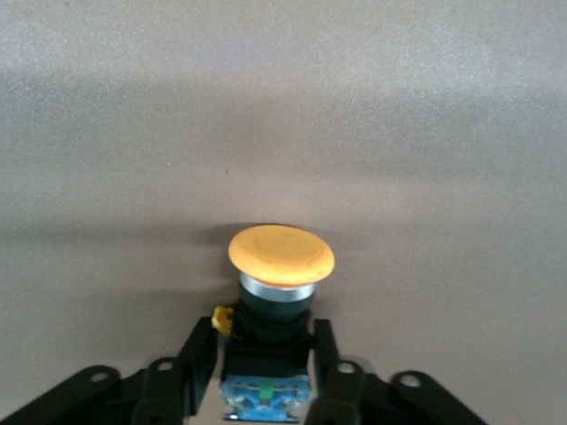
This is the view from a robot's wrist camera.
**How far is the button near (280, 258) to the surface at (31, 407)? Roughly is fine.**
That's roughly 8 centimetres.

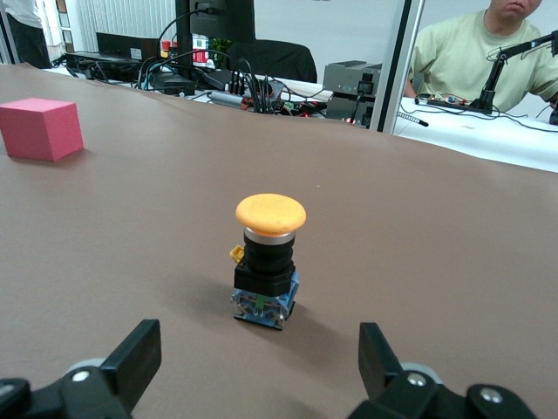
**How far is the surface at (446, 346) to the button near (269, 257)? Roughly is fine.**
That's roughly 12 centimetres.

